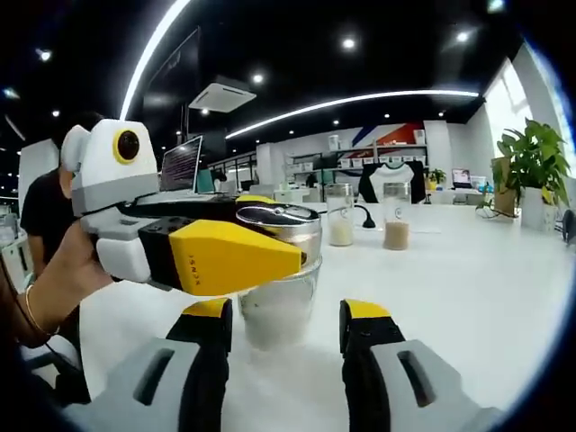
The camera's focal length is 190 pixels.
Find the distance between the surface at (x=316, y=143) and the camera. Tell me briefly.
Answer:
Somewhere near 535.1 centimetres.
Give me the depth of the surface at (x=255, y=282). Tell me briefly.
Answer:
Depth: 6.4 centimetres.
Is the surface at (x=226, y=204) more than 20 centimetres from where the picture was taken? Yes or no?
Answer:
No.
Which of the two, the surface at (x=141, y=299) or the surface at (x=267, y=222), is further from the camera? Tell me briefly.
Answer:
The surface at (x=141, y=299) is further away.
Range to the surface at (x=413, y=98)? Tell me briefly.
Answer:
316.5 centimetres.
How far is the surface at (x=255, y=292) from where the picture was taken? Tell me briefly.
Answer:
Somewhere near 8.6 centimetres.
Report the point-to-point distance between the surface at (x=316, y=143) and the surface at (x=255, y=282). Tell me briefly.
Answer:
The distance is about 580.2 centimetres.
How far is the surface at (x=413, y=98) from the surface at (x=226, y=204)? Tell me briefly.
Answer:
About 523.6 centimetres, straight-line.
